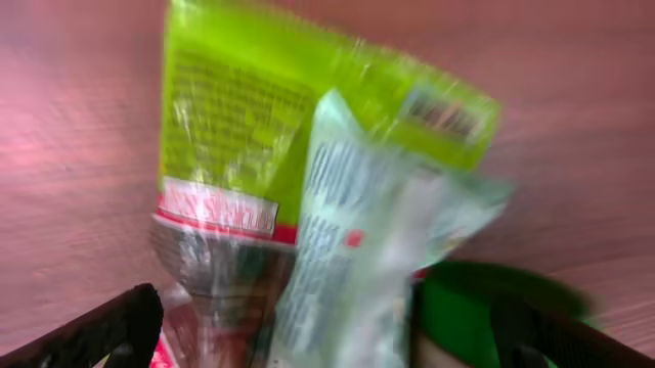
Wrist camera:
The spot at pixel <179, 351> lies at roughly 130 millimeters from the camera.
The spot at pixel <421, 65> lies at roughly 167 millimeters from the camera.
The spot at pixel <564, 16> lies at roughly 183 millimeters from the camera.
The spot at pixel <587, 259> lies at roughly 204 millimeters from the camera.
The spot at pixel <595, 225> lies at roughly 203 millimeters from the camera.
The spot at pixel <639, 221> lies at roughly 211 millimeters from the camera.
